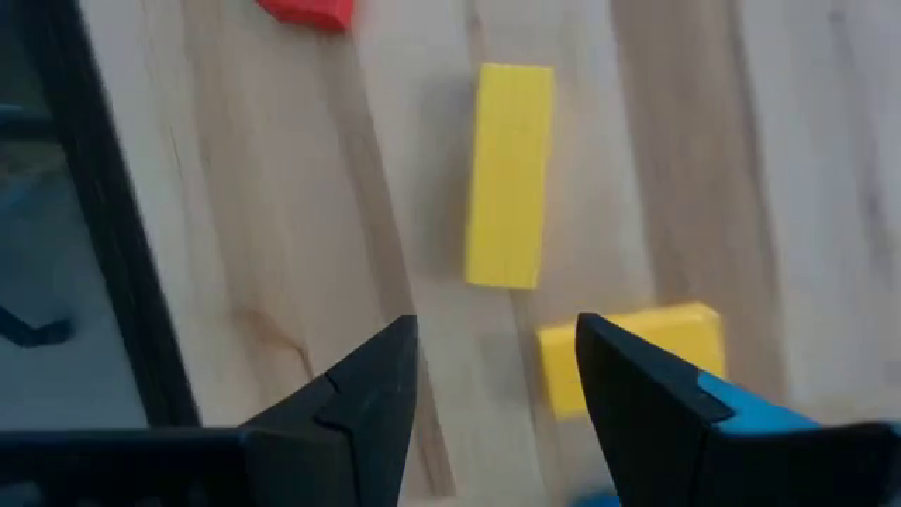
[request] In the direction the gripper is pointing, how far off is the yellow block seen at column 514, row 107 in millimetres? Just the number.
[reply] 57
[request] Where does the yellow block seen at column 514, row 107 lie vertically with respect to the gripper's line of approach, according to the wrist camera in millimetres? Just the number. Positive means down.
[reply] -49
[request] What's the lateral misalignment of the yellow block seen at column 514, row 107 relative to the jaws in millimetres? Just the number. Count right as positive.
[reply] 7
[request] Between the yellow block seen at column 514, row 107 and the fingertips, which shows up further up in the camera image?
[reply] the yellow block seen at column 514, row 107
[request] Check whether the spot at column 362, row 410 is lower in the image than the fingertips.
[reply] yes
